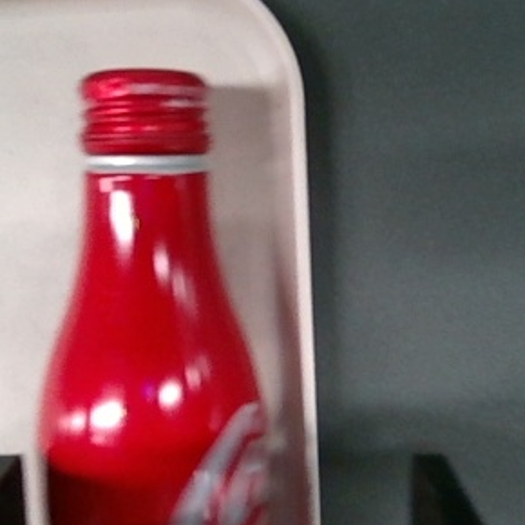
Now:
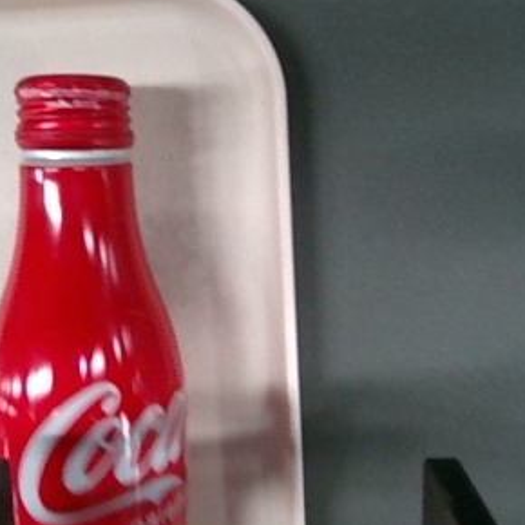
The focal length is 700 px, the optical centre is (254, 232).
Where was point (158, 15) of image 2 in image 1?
[163, 8]
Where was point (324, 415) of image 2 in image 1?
[341, 443]
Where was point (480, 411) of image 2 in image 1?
[512, 440]
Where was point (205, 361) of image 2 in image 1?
hidden
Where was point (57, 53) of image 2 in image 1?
[53, 49]
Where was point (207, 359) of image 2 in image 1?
hidden
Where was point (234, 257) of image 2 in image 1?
[245, 273]
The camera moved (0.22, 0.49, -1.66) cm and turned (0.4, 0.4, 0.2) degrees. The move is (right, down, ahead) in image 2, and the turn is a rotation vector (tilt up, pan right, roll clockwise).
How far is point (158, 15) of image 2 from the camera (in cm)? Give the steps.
In image 1: (163, 8)
Lens distortion: small
Corrected for the turn = (163, 8) rotated by (-0.4, -0.4, -0.2) degrees = (157, 13)
Shift in y = 13 - 15 = -2 px, too small to triangulate
Depth ≈ 19.8 cm
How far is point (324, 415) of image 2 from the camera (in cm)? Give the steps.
In image 1: (341, 443)
Lens distortion: small
Corrected for the turn = (341, 443) rotated by (-0.4, -0.4, -0.2) degrees = (337, 448)
Shift in y = 448 - 415 = 33 px
Pixels from centre = 448 - 232 = 216 px
Depth = (focal length · move down - pixels from centre · move ahead) / shift = (700 · 0.49 - 216 · (-1.66)) / 33 = (343 - (-358.56)) / 33 = 701.56 / 33 = 21.3 cm
